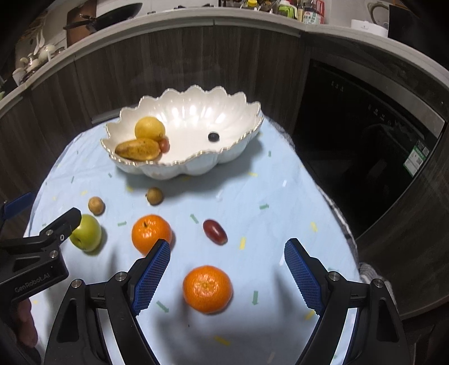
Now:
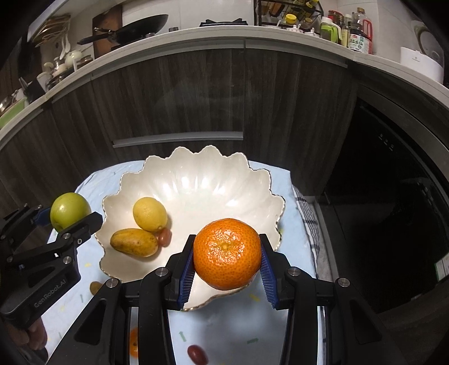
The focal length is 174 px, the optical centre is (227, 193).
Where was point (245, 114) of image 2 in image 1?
[215, 79]
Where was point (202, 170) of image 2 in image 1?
[188, 102]
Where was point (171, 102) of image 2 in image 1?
[149, 73]
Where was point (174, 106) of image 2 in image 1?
[152, 76]
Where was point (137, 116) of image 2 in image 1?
[117, 89]
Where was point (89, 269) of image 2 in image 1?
[85, 195]
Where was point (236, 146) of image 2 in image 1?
hidden
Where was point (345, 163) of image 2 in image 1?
[306, 114]
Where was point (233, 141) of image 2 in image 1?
hidden
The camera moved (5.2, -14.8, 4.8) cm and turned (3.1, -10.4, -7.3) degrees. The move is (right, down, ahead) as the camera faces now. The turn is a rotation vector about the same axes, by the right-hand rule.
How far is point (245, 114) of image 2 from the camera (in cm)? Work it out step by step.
Same point in image 1: (215, 79)
Lens distortion: too large to triangulate
Depth by eye ≈ 55.5 cm
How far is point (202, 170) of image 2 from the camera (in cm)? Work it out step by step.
Same point in image 1: (188, 102)
Lens distortion: too large to triangulate
Depth by eye ≈ 33.0 cm
